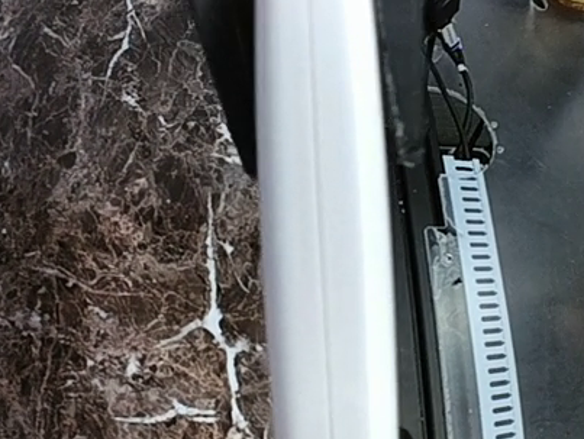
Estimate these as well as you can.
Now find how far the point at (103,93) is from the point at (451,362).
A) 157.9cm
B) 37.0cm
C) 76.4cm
B)
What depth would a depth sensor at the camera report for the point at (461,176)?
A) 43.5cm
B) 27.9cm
A)
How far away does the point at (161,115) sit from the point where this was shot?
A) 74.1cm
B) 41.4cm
B)
